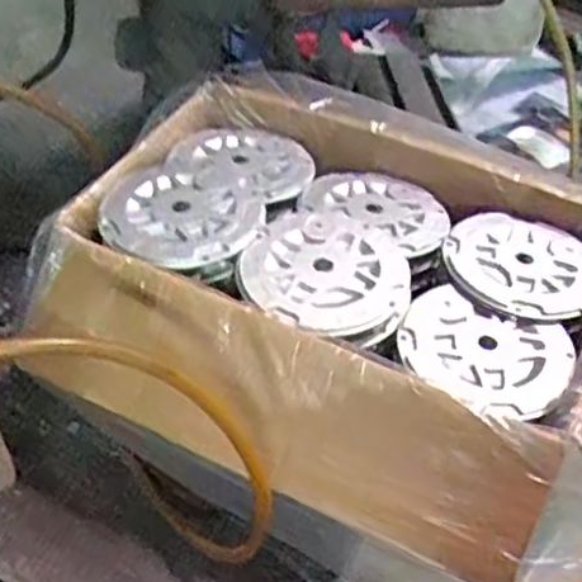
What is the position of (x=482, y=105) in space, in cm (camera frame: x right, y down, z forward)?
(28.0, -27.1, 112.6)

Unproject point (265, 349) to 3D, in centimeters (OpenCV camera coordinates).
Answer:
(-1.9, 4.4, 58.3)

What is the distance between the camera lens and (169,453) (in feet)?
2.022

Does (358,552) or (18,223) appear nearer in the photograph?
(358,552)

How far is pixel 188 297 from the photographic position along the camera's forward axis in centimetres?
60.9

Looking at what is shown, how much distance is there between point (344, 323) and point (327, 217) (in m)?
0.135

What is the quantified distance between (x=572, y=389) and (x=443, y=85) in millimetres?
698

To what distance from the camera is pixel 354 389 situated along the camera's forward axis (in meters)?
0.558

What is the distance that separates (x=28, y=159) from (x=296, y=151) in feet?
1.175

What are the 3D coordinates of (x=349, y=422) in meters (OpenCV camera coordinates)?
(0.043, 0.096, 0.559)

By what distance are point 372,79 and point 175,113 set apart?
1.559ft

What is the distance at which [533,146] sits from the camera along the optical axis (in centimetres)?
105.4

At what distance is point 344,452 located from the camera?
0.561 metres

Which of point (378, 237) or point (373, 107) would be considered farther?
point (373, 107)

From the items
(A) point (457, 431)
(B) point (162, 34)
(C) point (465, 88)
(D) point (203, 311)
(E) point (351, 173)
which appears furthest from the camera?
(C) point (465, 88)

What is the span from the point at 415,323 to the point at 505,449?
0.130m

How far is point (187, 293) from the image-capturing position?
0.609 m

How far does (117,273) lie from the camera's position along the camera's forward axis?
61.8 centimetres

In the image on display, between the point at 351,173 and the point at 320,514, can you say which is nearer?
the point at 320,514

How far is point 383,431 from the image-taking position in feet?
1.806

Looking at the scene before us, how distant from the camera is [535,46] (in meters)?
1.106

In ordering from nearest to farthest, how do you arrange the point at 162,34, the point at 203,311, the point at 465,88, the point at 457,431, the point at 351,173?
the point at 457,431 < the point at 203,311 < the point at 351,173 < the point at 162,34 < the point at 465,88

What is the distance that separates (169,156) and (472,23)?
0.648 m
